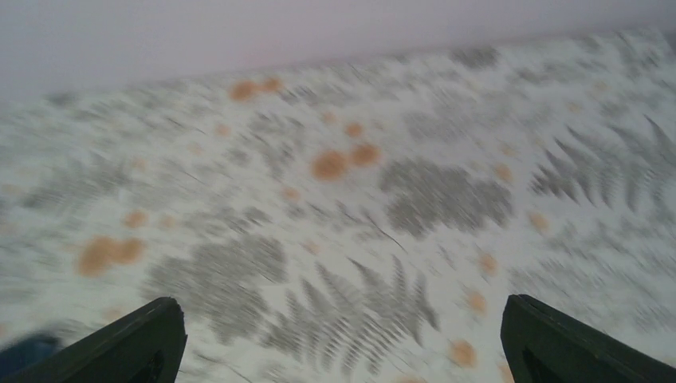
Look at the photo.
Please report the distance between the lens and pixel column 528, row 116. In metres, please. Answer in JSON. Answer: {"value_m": 0.362}
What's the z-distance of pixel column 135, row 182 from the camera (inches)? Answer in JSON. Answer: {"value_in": 16.7}
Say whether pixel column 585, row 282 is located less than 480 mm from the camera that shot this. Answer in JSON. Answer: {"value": true}
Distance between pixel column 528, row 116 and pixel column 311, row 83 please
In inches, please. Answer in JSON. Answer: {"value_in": 10.3}
